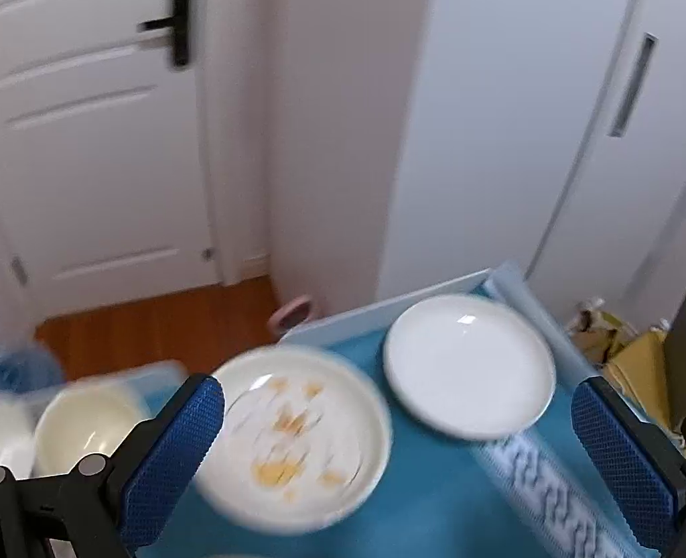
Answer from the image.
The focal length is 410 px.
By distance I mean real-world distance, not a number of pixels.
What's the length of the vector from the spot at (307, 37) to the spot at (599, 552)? The straight-line distance between the spot at (307, 37) and the spot at (599, 552) is 0.919 m.
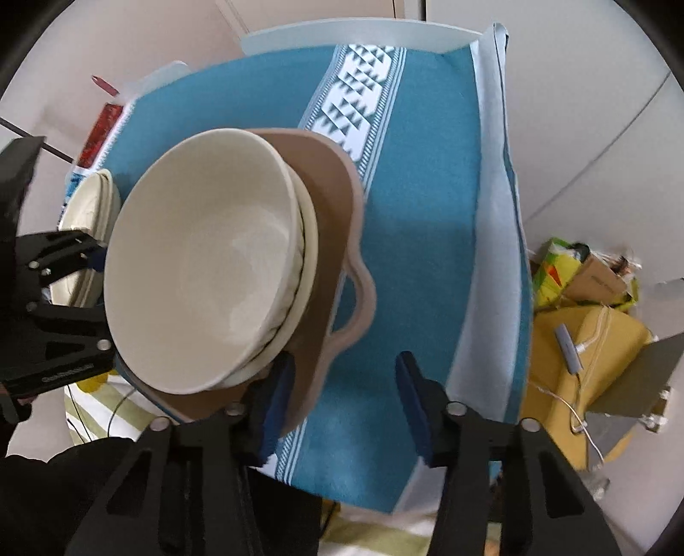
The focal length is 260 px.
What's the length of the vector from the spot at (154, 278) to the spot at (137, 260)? The straight-line distance between the spot at (154, 278) and the spot at (137, 260) is 0.017 m.
